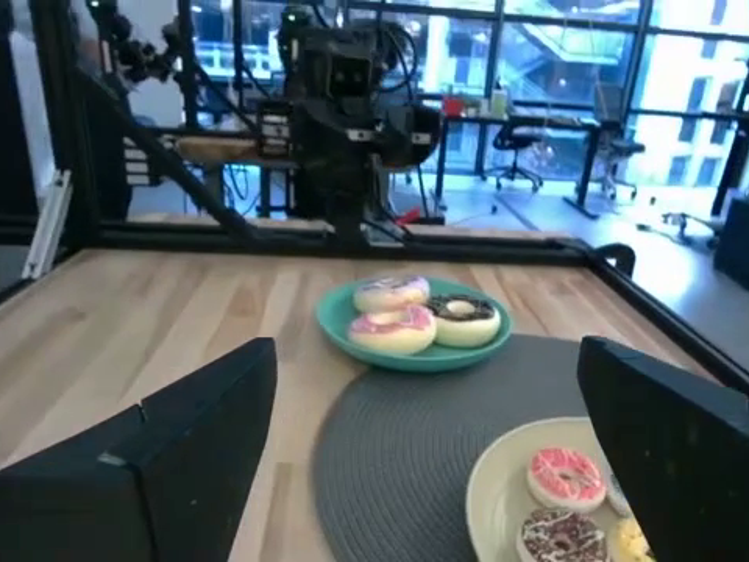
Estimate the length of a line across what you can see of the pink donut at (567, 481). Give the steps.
Real size ≈ 5.0 cm
Opposite edges: (527, 472), (606, 486)
Size in the image = √((606 − 527)² + (486 − 472)²) = 80 px
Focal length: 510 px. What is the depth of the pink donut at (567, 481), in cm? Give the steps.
Distance from the camera = focal length × real size / size in the image = 510 × 5.0 / 80 = 31.9 cm
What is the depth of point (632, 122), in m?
4.253
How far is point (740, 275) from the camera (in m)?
3.164
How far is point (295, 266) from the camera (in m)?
0.693
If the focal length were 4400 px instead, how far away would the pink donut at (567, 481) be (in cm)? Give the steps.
Distance from the camera = focal length × real size / size in the image = 4400 × 5.0 / 80 = 275.0 cm
